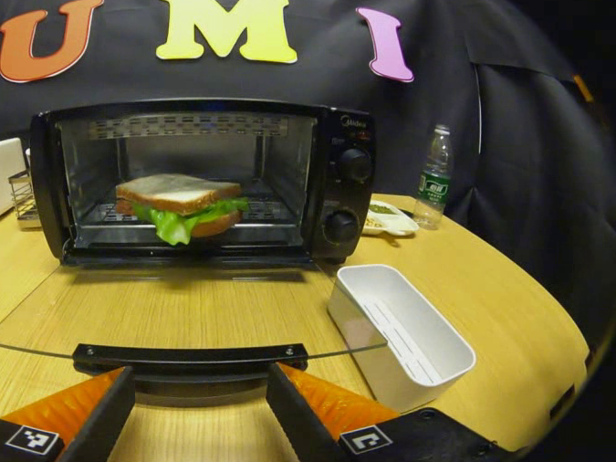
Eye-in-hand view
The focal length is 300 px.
In the comparison between the electric oven at pixel x=342, y=191 and the door handle at pixel x=190, y=358, the closer to the camera is the door handle.
The distance of the white tray at pixel x=404, y=338 from the sandwich at pixel x=181, y=205 is about 23.1 cm.
Seen from the camera, the spot at pixel x=135, y=232 lies at a depth of 25.0 cm.
The door handle at pixel x=190, y=358 lies at a distance from the electric oven at pixel x=342, y=191 of about 21.0 cm.
The spot at pixel x=425, y=281 is at a depth of 33.4 cm.
The depth of the sandwich at pixel x=181, y=205 is 22.7 cm.
